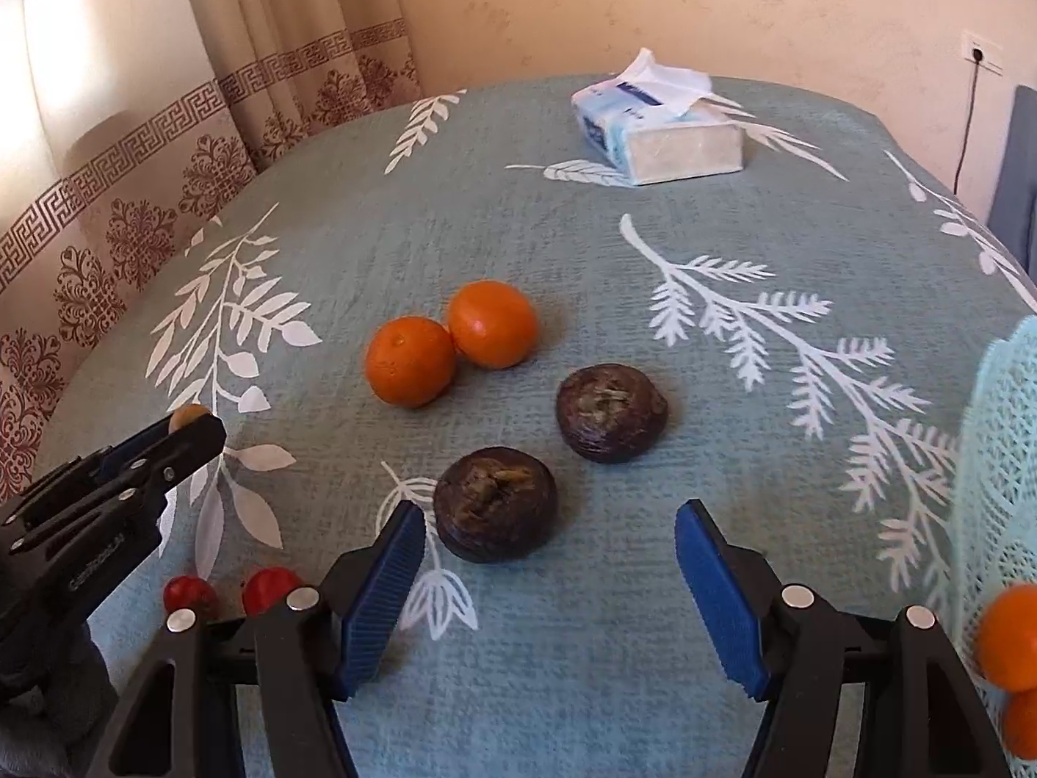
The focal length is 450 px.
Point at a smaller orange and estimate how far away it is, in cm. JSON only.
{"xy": [410, 364], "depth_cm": 17.5}
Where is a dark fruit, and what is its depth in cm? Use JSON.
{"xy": [496, 503], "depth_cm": 13.5}
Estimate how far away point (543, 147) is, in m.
0.35
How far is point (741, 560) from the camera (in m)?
0.09
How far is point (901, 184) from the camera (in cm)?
25.9
